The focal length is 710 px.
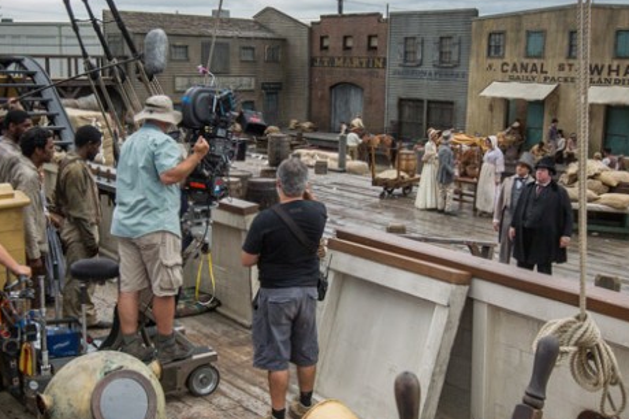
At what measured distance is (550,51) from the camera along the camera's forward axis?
28.1 metres

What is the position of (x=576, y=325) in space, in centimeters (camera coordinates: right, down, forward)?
(101, 44, 277)

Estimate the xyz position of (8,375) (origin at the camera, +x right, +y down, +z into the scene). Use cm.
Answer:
(-191, 104, 440)

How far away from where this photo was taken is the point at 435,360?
391cm

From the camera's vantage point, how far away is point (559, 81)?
2787cm

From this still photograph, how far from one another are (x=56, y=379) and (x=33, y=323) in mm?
1620

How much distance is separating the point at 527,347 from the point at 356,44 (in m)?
35.1

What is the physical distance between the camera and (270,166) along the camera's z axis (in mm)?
18014

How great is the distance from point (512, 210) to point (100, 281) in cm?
569

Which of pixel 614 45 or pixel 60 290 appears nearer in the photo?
pixel 60 290

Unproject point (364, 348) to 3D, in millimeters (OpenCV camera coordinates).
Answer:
(310, 864, 4458)

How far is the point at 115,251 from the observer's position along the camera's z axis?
26.2 feet

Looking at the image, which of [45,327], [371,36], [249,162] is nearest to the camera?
[45,327]

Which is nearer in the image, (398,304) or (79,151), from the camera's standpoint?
(398,304)

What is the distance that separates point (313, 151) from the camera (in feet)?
78.7

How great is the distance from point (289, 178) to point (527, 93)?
25975 millimetres

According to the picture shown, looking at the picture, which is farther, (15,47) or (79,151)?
(15,47)

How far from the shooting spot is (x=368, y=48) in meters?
37.0

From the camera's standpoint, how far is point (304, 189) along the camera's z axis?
4.14m

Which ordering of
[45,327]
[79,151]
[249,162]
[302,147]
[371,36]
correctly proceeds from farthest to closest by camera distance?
[371,36] → [302,147] → [249,162] → [79,151] → [45,327]

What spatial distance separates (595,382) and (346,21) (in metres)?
37.1

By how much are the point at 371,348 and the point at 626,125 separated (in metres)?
25.0

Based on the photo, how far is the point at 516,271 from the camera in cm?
394
